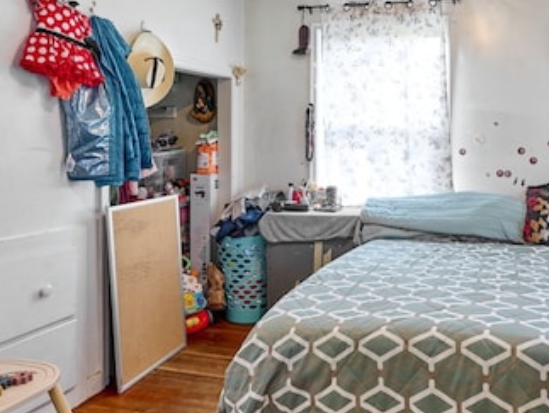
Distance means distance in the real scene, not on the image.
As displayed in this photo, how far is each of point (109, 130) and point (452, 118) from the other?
228cm

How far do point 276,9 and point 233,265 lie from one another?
6.30 feet

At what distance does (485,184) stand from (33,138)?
2765mm

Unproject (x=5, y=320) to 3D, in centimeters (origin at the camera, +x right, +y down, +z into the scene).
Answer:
(-110, 48, 254)

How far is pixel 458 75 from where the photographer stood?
400 cm

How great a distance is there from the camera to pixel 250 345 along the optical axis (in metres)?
1.96

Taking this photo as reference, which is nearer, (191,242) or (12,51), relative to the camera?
(12,51)

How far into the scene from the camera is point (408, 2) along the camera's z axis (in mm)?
4058

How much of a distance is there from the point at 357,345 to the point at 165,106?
3322 mm

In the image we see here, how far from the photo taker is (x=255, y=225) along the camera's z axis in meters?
4.14

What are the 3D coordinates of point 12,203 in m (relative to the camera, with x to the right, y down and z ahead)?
(-1.10, -0.01, 2.61)

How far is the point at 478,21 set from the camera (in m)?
3.94

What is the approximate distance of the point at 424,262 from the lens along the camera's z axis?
9.14 feet

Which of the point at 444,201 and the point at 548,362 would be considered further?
the point at 444,201

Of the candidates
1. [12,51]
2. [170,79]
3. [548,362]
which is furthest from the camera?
[170,79]

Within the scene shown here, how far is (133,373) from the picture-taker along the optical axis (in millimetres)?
3151

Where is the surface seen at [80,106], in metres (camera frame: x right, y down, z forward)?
(-0.88, -0.46, 2.85)

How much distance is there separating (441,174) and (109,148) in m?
2.17

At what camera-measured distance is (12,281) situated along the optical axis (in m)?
2.57

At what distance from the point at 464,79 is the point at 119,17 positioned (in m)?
2.22

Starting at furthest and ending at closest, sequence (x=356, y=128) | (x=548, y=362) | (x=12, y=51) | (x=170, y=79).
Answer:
(x=356, y=128)
(x=170, y=79)
(x=12, y=51)
(x=548, y=362)

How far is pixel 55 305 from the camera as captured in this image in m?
2.80

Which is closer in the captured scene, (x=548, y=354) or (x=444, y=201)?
(x=548, y=354)
